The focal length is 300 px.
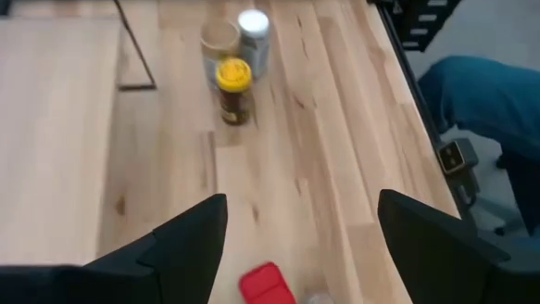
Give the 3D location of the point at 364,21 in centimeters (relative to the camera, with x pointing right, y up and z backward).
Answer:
(19.9, 27.4, -62.8)

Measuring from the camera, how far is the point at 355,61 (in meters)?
0.576

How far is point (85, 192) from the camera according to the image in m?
0.282

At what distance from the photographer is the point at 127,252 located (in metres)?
0.064

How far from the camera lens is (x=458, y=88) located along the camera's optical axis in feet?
2.115

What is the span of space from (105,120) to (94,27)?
13.7 centimetres

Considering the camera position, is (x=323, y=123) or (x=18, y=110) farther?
(x=323, y=123)

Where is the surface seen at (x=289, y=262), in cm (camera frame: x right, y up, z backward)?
(2.7, -15.1, -40.8)

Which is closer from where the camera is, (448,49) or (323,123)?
(323,123)

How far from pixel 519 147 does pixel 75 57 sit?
777mm

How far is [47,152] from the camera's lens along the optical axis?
0.295m

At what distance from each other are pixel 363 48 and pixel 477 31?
158.3 cm

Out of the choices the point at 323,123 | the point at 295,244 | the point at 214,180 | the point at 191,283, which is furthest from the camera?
the point at 323,123

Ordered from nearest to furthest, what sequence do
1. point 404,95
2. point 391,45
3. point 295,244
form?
point 295,244
point 404,95
point 391,45

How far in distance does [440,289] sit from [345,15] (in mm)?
657

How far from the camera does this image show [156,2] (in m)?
0.599

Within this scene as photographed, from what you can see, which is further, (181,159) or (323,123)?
(323,123)

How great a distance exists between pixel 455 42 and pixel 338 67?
148.5 centimetres

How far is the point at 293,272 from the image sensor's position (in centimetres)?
40.3

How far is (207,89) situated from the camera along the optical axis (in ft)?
1.705

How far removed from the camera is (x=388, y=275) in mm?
411

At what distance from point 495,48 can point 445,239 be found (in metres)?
2.095

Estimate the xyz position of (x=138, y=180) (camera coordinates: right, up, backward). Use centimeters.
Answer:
(-19.2, -4.1, -44.1)
